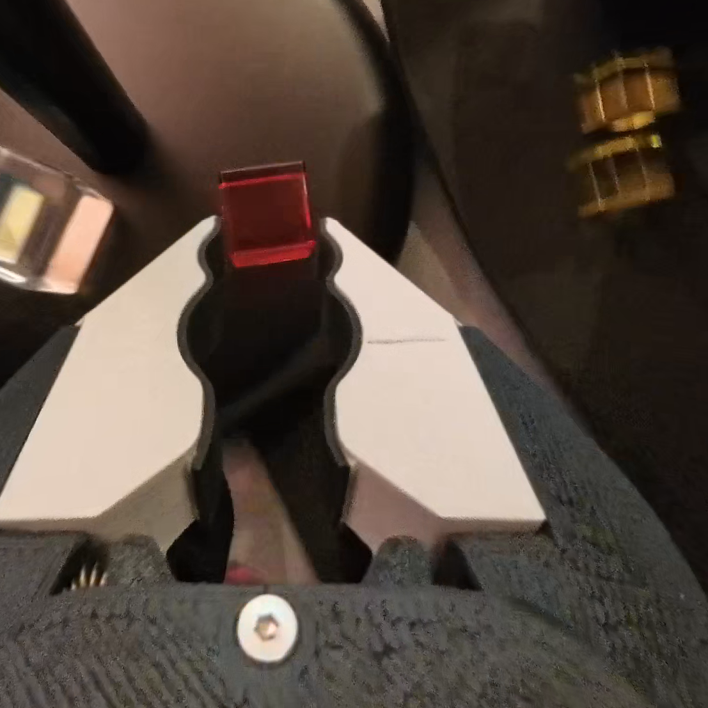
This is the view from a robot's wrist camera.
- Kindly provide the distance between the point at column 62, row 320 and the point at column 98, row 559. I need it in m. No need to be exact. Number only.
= 0.15
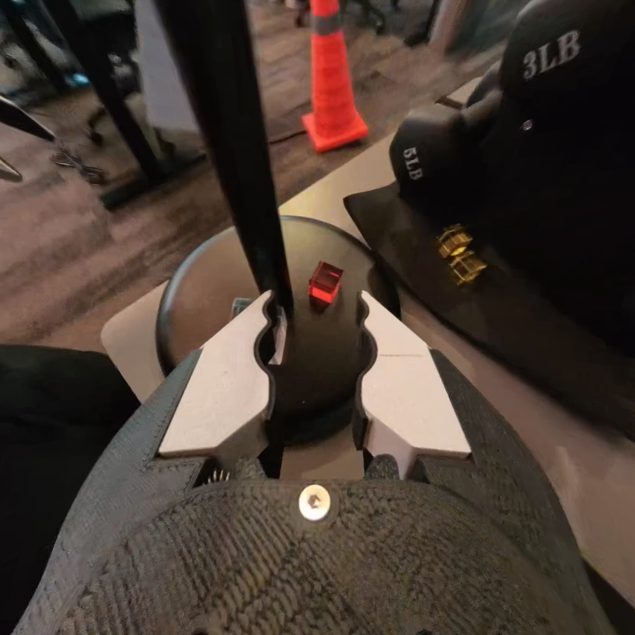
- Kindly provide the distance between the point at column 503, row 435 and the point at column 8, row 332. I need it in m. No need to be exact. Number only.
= 1.51
